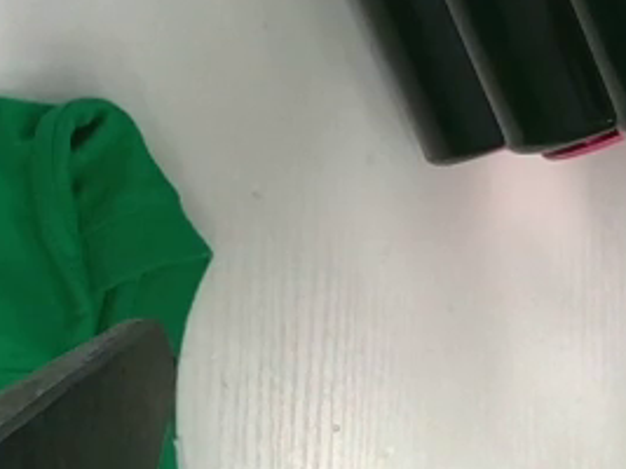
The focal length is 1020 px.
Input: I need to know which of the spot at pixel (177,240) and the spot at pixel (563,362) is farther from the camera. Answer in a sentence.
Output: The spot at pixel (563,362), it's more distant.
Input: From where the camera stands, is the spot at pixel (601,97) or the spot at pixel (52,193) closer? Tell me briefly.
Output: the spot at pixel (601,97)
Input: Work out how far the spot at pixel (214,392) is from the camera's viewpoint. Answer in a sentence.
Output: I'd estimate 346 mm.
